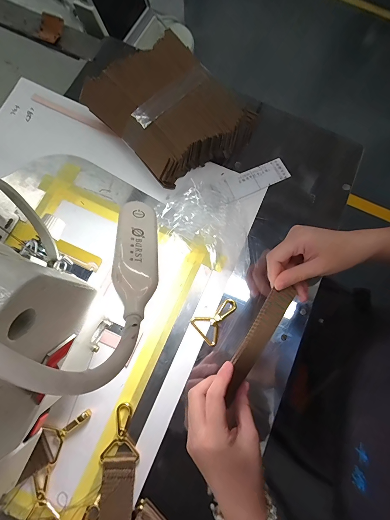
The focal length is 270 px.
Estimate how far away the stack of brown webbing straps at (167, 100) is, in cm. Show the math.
Opposite edges: (120, 58), (222, 163)
Real span ≈ 20.2 cm
Span in the image = √((222 - 120)² + (163 - 58)²) = 146 px
Distance from the camera = focal length · real span / span in the image = 270 · 20.2 / 146 = 37.4 cm
